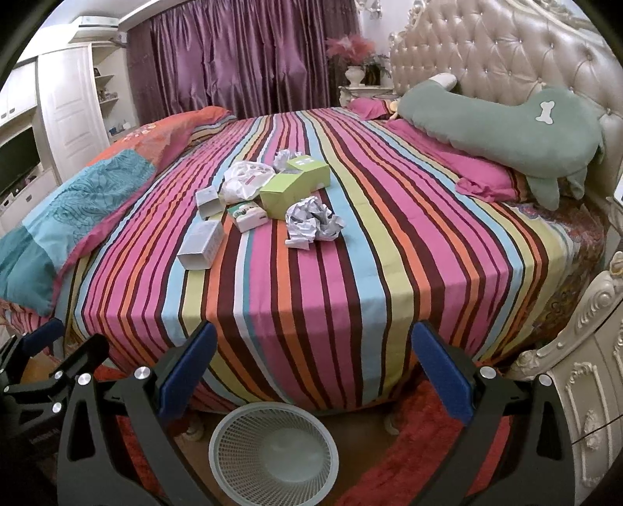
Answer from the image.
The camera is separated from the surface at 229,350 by 293 mm.
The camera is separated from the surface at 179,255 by 302 mm.
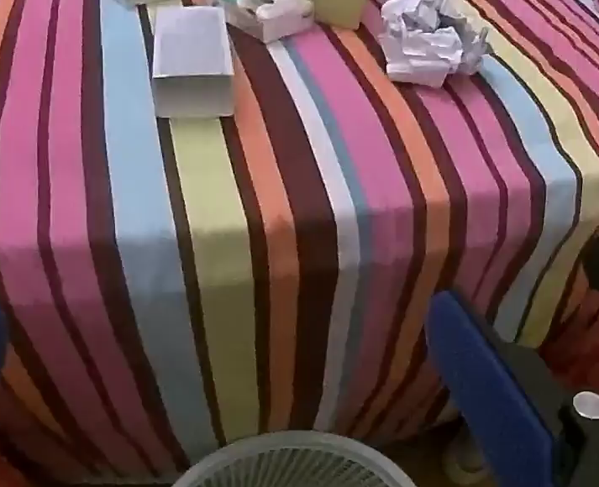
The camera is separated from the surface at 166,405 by 347 mm.
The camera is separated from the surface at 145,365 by 308 mm.
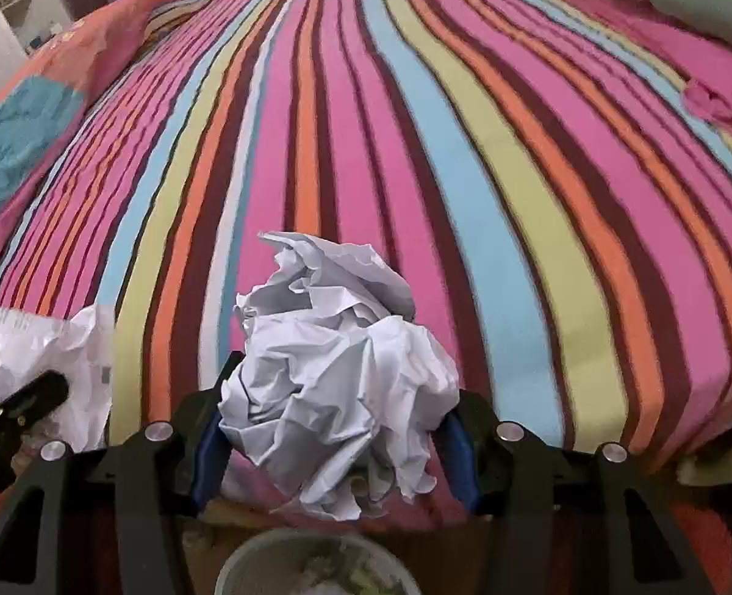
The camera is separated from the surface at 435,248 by 205 mm.
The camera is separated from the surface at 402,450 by 85 mm.
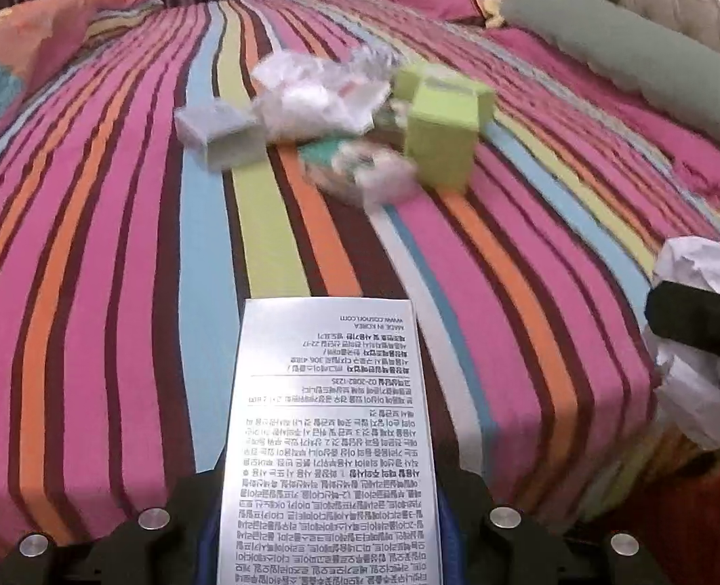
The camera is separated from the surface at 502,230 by 268 mm.
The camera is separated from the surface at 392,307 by 111 mm.
